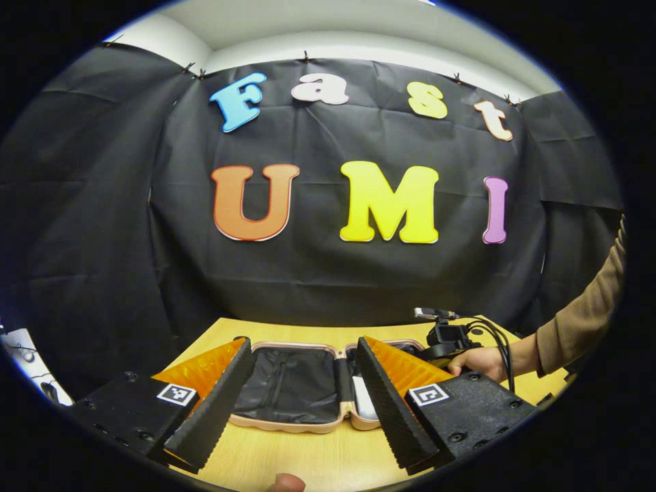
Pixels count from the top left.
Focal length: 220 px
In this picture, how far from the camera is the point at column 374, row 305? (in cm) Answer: 68.1
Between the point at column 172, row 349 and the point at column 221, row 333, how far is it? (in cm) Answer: 30.2
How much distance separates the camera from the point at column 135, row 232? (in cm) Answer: 49.4
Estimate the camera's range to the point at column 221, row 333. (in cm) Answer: 54.6
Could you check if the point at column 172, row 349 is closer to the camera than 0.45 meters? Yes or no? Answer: No.
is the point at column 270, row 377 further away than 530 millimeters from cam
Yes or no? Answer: No.
